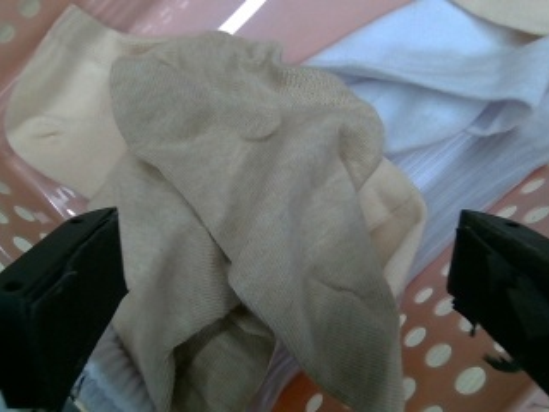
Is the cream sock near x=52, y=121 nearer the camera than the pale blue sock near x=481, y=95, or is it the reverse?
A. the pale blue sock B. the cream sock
A.
